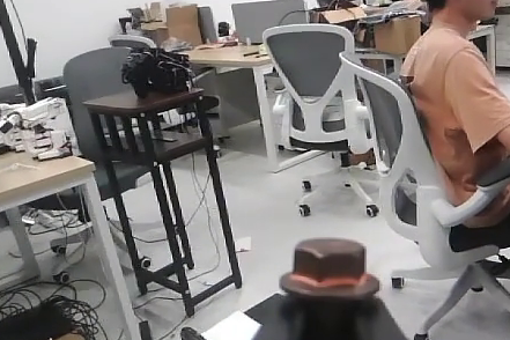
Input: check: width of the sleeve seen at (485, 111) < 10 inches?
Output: Yes
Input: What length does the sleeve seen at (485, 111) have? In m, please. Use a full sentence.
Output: In real life, the sleeve seen at (485, 111) is about 0.214 metres long.
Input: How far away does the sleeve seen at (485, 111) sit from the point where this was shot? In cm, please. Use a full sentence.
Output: In camera coordinates, the sleeve seen at (485, 111) has a depth of 134.7 centimetres.
